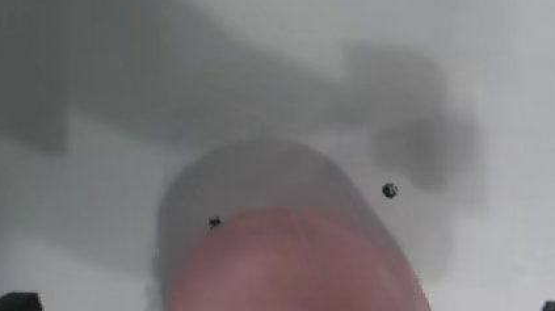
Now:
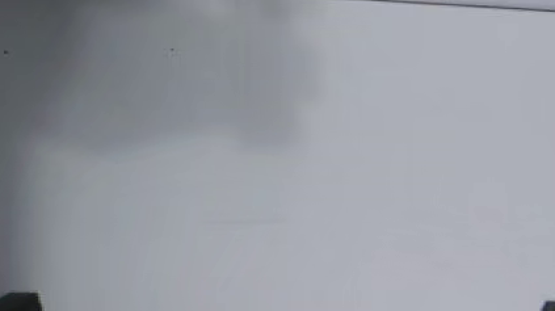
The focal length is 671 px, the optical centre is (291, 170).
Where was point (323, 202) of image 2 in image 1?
out of view
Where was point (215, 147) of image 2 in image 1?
out of view
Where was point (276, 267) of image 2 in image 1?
out of view
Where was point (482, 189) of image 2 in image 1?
out of view
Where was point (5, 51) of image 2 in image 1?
out of view
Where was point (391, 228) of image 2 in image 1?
out of view
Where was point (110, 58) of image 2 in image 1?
out of view
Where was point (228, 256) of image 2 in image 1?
out of view
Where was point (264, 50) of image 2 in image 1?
out of view
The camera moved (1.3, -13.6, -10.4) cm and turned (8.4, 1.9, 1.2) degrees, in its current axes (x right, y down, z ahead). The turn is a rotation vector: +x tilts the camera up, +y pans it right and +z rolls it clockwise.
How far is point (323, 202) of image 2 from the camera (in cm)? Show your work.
Same point in image 1: out of view, so can't triangulate
Estimated depth ≈ 29.4 cm
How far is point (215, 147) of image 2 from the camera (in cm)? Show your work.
Same point in image 1: out of view, so can't triangulate
Estimated depth ≈ 29.8 cm
